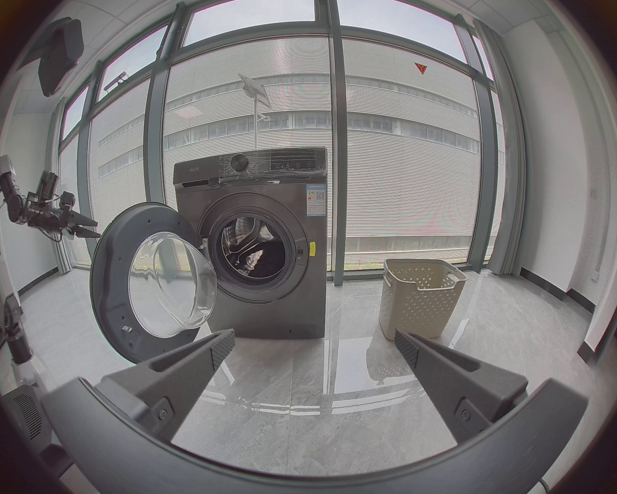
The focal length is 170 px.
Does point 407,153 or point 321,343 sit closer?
point 321,343

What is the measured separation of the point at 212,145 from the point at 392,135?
132.9cm

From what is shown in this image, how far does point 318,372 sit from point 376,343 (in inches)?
12.58

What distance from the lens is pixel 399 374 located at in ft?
1.818

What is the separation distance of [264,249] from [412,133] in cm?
132.7

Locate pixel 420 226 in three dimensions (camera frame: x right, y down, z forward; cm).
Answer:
(93.1, -16.6, 126.1)

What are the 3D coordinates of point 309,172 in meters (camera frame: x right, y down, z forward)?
(0.005, -0.244, 0.534)

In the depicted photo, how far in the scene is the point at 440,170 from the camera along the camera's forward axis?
110.4cm

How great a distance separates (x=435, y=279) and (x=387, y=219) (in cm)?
58.2

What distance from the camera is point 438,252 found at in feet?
4.426

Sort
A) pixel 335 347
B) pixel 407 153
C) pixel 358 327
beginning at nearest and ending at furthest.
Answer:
1. pixel 335 347
2. pixel 358 327
3. pixel 407 153

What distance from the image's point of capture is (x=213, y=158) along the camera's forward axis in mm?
518

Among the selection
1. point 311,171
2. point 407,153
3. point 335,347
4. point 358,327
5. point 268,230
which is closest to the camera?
point 311,171

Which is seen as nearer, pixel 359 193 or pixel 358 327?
pixel 358 327

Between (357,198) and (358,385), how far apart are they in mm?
1099

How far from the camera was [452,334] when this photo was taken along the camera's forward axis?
68.3 centimetres

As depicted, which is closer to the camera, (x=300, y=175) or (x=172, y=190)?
(x=300, y=175)

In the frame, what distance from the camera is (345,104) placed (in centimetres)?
87.4

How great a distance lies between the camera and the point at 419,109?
94.1 centimetres

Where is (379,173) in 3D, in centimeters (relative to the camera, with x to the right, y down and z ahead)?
(51.0, -52.5, 111.6)

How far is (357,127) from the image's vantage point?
3.296 feet

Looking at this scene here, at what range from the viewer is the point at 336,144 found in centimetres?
97.8

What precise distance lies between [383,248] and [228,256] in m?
1.143
